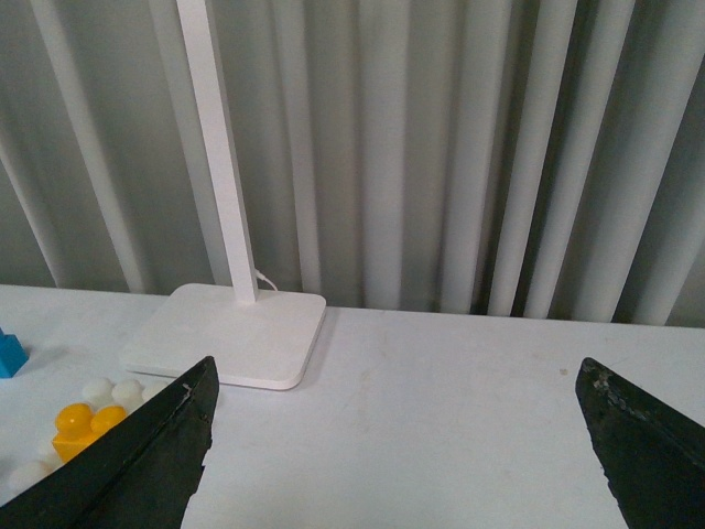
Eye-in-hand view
> Tell which is farther away: the spot at column 262, row 467 or the spot at column 637, row 212.
Looks like the spot at column 637, row 212.
> Depth estimate for the spot at column 221, row 460, please. Report lengths in cm.
Depth: 40.0 cm.
> what depth is the spot at column 71, row 58 at
Report lengths in cm.
52.1 cm, roughly.
> How far does the spot at column 457, row 334 sit from the spot at column 277, row 302 (cm)?
24.2 cm or so.
> Depth of the spot at column 165, row 143 from the viewer (cm)?
59.3 cm from the camera.
